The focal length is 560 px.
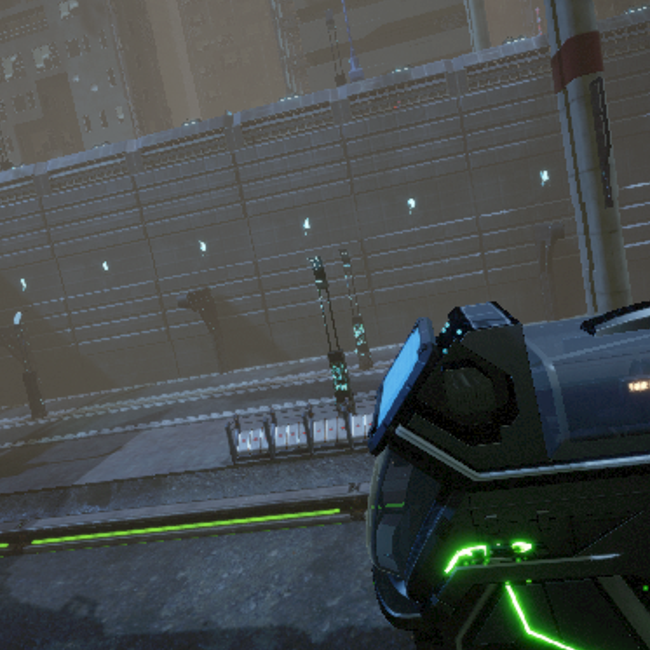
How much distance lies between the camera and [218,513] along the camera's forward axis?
15.0 m

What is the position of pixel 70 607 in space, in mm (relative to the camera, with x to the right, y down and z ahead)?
(-5908, 6523, 12927)

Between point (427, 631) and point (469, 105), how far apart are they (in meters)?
26.2

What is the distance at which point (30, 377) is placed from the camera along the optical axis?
28560 millimetres

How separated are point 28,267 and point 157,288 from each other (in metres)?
8.33

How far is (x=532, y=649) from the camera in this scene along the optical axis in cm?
663

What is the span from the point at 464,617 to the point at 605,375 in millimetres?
3925

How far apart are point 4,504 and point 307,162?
20.7 meters

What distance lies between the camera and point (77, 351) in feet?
109

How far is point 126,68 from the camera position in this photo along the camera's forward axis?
45714mm

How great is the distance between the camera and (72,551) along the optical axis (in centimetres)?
1570

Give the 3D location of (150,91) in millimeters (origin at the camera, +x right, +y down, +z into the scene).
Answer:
(-15996, -21449, 50232)

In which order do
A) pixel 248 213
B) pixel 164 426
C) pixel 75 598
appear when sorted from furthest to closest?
1. pixel 248 213
2. pixel 164 426
3. pixel 75 598

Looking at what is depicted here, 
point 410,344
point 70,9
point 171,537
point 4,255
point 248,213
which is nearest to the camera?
point 410,344

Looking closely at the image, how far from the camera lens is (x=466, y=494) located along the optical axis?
6.06 m

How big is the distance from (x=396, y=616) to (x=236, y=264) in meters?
26.0

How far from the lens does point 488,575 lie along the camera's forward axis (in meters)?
6.06

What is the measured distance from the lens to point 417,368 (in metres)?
5.95

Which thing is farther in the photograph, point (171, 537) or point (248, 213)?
point (248, 213)

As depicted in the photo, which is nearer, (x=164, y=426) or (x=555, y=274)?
(x=164, y=426)

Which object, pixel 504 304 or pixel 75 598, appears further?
pixel 504 304

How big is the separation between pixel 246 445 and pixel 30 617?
6.90 metres

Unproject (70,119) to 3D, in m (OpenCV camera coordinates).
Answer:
(-23.18, -18.77, 49.77)
